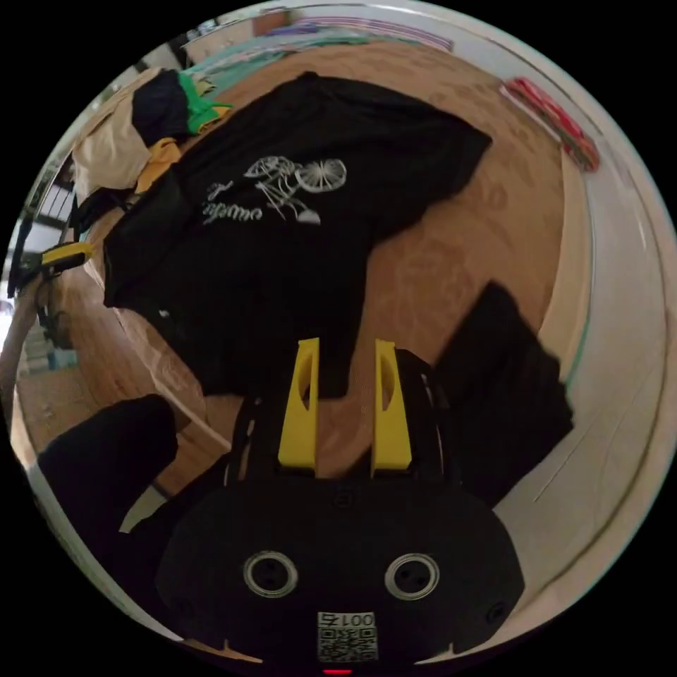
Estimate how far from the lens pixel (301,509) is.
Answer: 1.7 inches.
